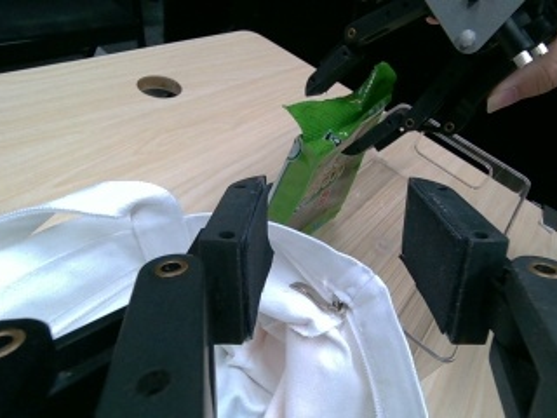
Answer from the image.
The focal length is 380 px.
- The packet at (x=324, y=162) and point (x=32, y=223): distance?
- 14.9 centimeters
- Point (x=220, y=277) and point (x=284, y=40): distance?
- 123.7 centimeters
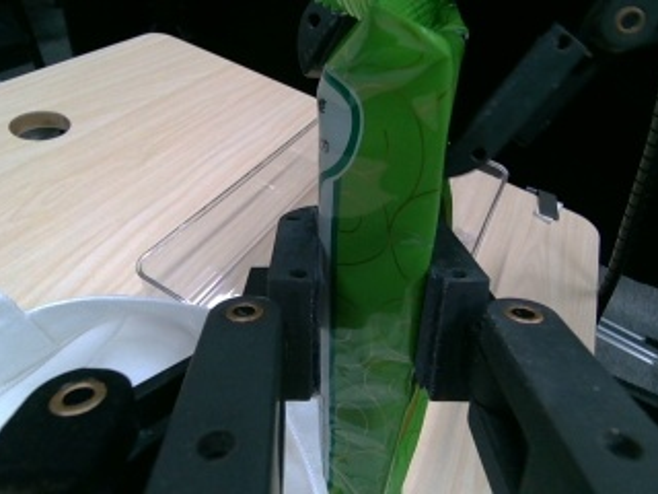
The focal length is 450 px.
- The packet at (x=397, y=155) and point (x=480, y=270): distance?
- 2.8 centimeters
- Point (x=225, y=138) and point (x=453, y=328): distance?
- 40.8 centimeters
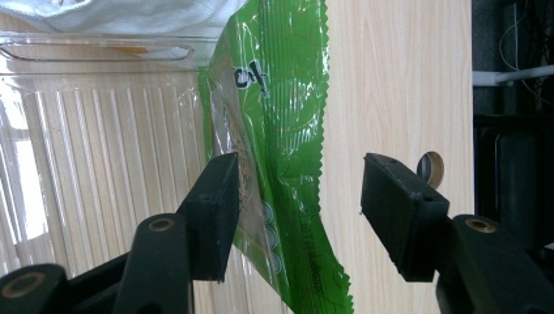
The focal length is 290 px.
- Point (x=376, y=16) and point (x=156, y=144): distance?
- 24.4 centimeters
- Point (x=339, y=258) and point (x=507, y=195): distance?
- 77.0 centimeters
